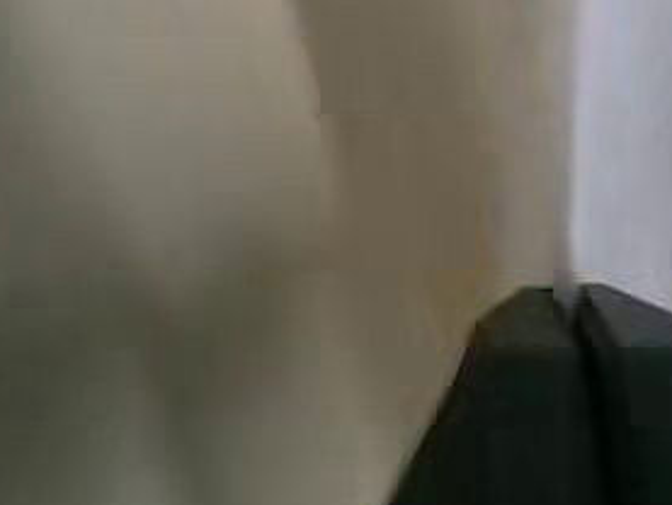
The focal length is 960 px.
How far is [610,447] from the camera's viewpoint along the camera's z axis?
6.6 centimetres

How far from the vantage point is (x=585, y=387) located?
0.071m

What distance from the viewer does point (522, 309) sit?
0.084 meters

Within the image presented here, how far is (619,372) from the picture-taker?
0.071 meters

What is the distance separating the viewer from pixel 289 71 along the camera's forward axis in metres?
0.113
